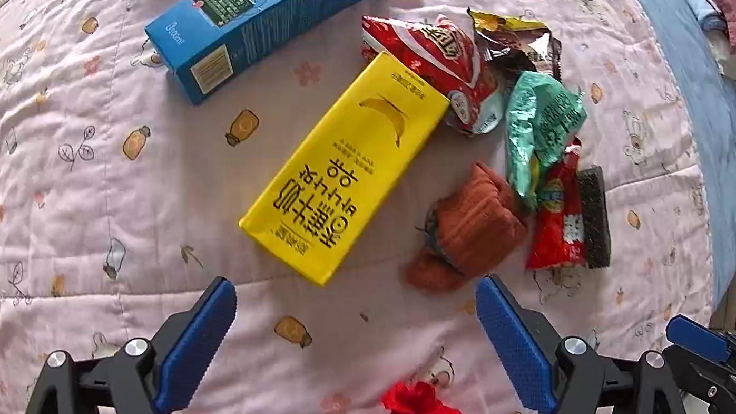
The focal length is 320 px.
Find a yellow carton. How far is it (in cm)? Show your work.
Location: (308, 217)
Edge pixels: (308, 135), (385, 195)
Span in pixels = sqrt((385 - 308)^2 + (195 - 135)^2) = 98 px
True span ≈ 4.7 cm
Distance from the camera = focal length * true span / span in pixels = 320 * 4.7 / 98 = 15.3 cm
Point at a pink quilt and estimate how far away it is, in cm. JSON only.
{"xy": [92, 198], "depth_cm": 16.3}
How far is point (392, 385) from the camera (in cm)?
17.8
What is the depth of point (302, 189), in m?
0.150
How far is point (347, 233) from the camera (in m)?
0.150
